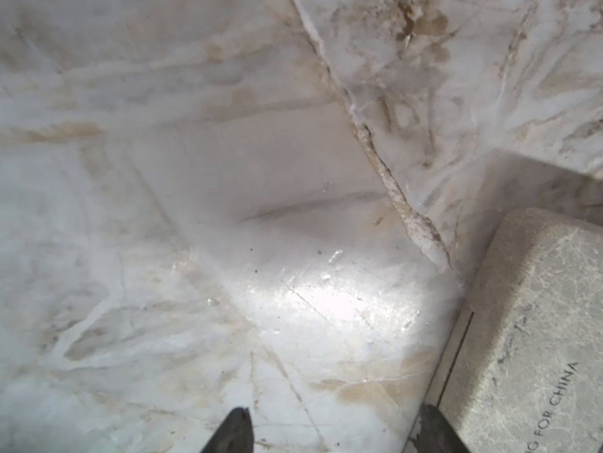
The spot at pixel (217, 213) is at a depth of 13.8 cm.
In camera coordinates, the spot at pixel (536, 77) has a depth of 12.1 cm.
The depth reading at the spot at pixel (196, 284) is 14.6 cm.
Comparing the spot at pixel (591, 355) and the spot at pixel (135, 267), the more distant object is the spot at pixel (135, 267).
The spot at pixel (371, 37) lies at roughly 12.0 cm from the camera.
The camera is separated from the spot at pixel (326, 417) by 16.3 cm.
